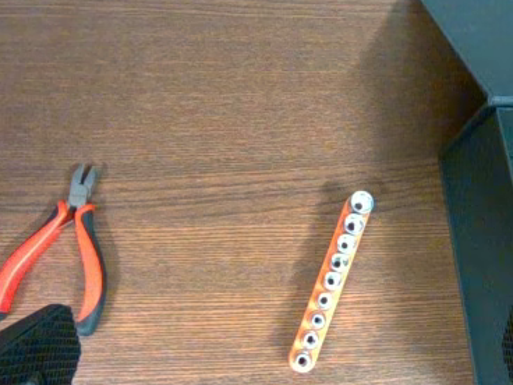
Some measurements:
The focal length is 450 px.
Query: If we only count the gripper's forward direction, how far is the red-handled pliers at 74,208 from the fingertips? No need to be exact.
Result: It's 7 in.
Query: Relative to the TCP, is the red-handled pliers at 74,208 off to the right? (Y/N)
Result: N
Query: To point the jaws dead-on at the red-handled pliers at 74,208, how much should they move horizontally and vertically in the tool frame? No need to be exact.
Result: Go 6 in left and 3 in down.
